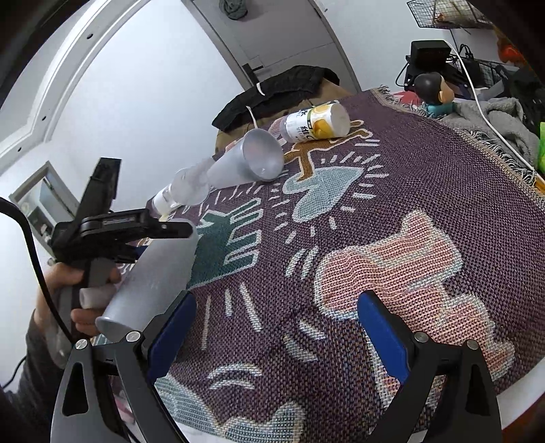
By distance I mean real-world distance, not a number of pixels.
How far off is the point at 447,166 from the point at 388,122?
0.182 meters

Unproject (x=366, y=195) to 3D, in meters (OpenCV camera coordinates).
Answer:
(0.092, -0.039, 0.197)

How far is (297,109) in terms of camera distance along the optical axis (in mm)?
597

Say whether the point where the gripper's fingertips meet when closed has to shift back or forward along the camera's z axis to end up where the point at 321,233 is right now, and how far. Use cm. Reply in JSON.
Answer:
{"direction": "forward", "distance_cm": 6.6}

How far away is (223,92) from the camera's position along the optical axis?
1401 millimetres

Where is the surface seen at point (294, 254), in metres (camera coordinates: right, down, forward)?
(0.017, 0.018, 0.190)

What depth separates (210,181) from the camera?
398 millimetres

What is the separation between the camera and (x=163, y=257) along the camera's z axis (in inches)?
8.22

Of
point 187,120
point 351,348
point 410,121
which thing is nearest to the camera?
point 351,348

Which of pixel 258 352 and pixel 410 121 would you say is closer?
pixel 258 352

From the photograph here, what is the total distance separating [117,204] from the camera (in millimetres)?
2057

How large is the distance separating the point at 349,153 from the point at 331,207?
0.118 m

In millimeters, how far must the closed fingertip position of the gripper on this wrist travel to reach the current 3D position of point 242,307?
66

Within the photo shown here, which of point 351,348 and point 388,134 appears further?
point 388,134

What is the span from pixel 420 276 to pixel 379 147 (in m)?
0.205

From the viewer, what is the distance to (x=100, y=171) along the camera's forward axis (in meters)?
0.171

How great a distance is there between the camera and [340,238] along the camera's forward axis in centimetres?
17.9

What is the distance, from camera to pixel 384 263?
138 mm

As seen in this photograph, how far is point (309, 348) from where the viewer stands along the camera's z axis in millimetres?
125

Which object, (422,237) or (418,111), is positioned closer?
(422,237)

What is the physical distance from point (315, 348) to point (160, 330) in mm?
97

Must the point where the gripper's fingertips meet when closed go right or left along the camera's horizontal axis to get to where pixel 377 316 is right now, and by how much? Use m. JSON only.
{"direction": "right", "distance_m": 0.047}

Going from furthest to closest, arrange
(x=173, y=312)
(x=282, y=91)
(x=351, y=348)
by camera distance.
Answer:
1. (x=282, y=91)
2. (x=351, y=348)
3. (x=173, y=312)

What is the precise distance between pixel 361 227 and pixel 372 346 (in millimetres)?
101

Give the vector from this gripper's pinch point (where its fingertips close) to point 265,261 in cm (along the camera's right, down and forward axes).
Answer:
(-1.1, -1.0, 7.4)

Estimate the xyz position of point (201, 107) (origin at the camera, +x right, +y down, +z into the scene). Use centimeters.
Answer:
(-63.4, -107.9, 146.3)

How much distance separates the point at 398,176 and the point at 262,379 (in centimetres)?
22.5
